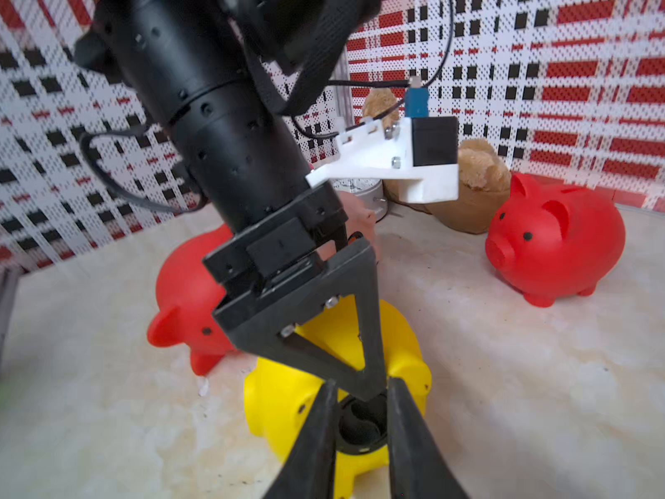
how much behind the spot at column 658, row 196 is the spot at column 161, row 194
Answer in a sentence.
Depth difference is 0.237 metres.
How far is the spot at column 163, row 318 located from the spot at column 663, row 439? Tell me briefly.
Straight line: 0.368 metres.
whats closer to the camera the spot at column 647, row 73 or the spot at column 163, row 318
Reply in plain English.
The spot at column 163, row 318, by the look of it.
How far apart are the spot at column 213, row 106 and the spot at column 647, row 73 in real space, point to point? Tell me briefly.
Looks like 0.568 metres.
distance the spot at column 658, row 196 and the spot at column 161, row 194
Tell me briefly.
About 0.902 metres.
